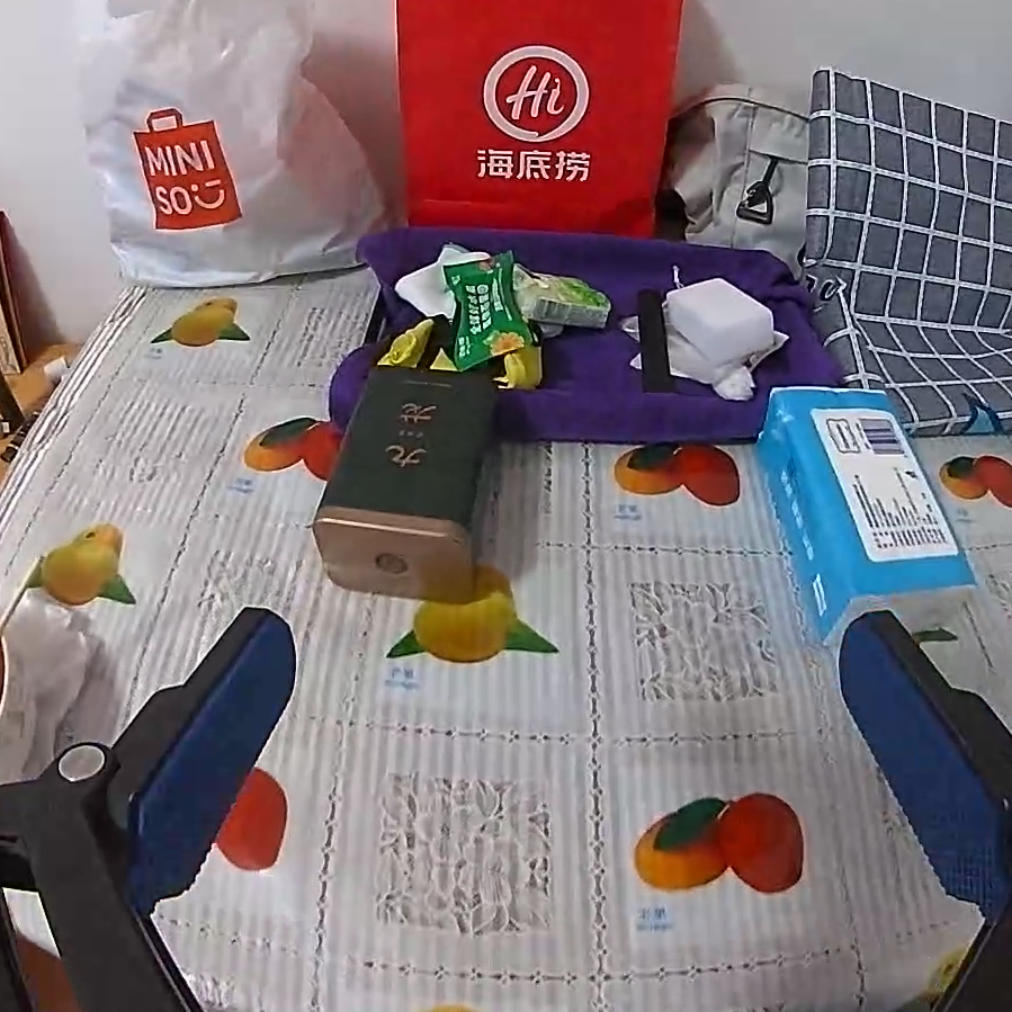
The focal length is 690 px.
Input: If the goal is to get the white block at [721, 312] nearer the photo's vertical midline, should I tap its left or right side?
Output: right
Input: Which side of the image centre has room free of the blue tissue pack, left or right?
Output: left
